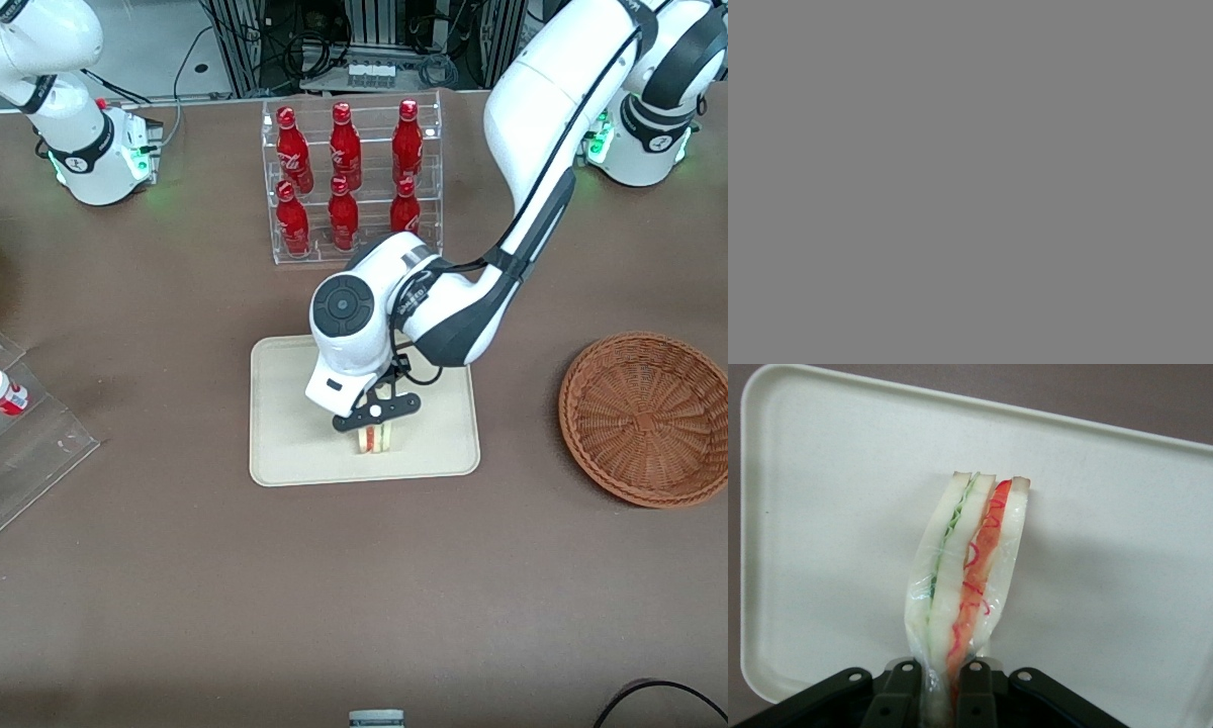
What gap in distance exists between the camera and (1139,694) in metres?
0.23

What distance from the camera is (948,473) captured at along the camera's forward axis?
8.10 inches

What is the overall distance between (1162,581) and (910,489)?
0.633 feet

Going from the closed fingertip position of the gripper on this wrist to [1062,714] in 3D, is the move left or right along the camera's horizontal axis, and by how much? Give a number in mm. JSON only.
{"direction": "right", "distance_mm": 40}

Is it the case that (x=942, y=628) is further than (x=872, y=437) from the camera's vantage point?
No

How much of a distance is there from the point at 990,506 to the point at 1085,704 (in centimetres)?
11.3

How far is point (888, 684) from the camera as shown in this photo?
0.11 m

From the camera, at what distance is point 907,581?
8.91 inches

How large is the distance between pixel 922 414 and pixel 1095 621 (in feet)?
0.64

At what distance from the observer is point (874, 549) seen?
0.22 m

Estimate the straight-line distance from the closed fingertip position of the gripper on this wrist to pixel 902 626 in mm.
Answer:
85

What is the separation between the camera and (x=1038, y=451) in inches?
7.78

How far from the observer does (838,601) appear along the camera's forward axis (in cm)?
23.5

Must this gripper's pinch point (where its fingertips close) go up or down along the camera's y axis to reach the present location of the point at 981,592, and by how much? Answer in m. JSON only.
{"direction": "up", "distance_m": 0.031}

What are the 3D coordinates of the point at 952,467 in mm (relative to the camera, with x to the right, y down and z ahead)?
(-14, -57, 205)

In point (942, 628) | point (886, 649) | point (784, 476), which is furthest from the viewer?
point (886, 649)

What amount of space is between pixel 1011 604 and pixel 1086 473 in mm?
107

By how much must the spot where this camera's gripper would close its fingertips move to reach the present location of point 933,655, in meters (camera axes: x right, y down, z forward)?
(-0.006, -0.004, -0.029)

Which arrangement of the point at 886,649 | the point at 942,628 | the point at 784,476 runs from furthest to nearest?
the point at 886,649 > the point at 784,476 > the point at 942,628

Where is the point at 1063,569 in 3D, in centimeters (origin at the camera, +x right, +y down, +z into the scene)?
(6.6, 1.4, 21.4)

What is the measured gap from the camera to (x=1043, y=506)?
206mm

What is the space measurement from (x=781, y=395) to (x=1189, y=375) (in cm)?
26.6

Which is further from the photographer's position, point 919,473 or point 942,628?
point 919,473

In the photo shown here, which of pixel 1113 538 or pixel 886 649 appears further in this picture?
pixel 886 649

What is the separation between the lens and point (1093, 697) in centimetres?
23.6

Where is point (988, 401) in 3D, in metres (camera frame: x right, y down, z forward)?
(0.010, -0.097, 0.192)

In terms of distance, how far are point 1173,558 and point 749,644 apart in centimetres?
34.2
